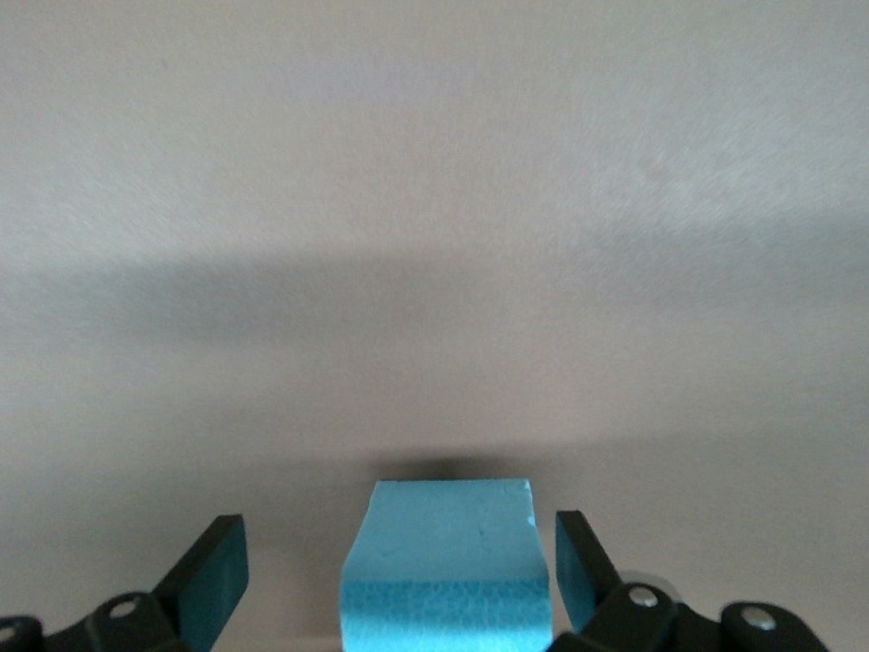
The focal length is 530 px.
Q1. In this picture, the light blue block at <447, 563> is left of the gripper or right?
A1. For the light blue block at <447, 563>, it's right.

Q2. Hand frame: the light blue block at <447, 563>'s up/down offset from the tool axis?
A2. 1 millimeter down relative to the gripper axis.

